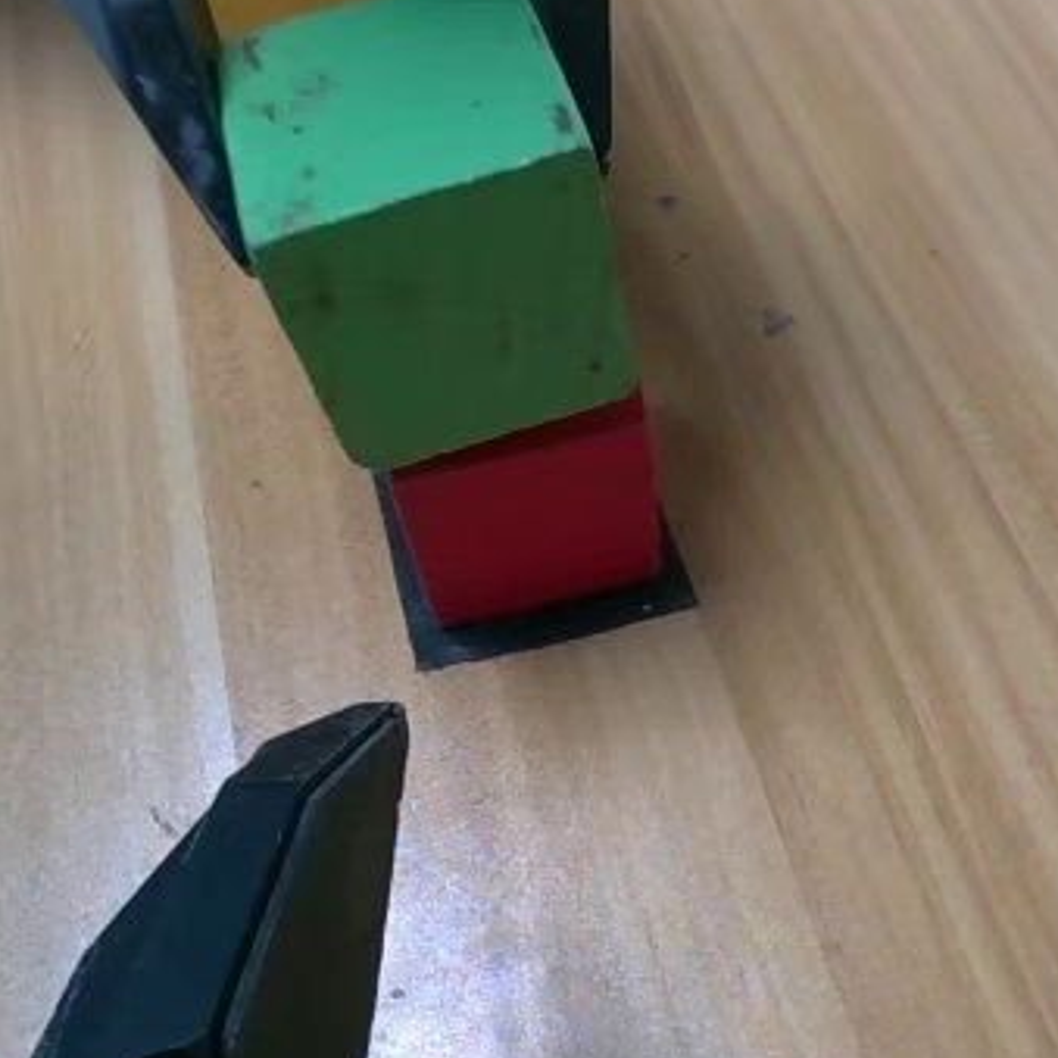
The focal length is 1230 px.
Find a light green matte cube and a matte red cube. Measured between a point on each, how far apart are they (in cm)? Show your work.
Light green matte cube: pixel (416, 176), depth: about 13.0 cm
Matte red cube: pixel (535, 519), depth: about 18.4 cm
Gap across the image: about 3.0 cm
Depth gap = 18.4 - 13.0 = 5.4 cm
Straight-line distance = sqrt(gap across the image^2 + depth gap^2) = sqrt(3.0^2 + 5.4^2) = 6.2 cm
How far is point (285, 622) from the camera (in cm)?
20.7
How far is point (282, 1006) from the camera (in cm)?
8.9
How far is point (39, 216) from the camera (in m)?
0.26
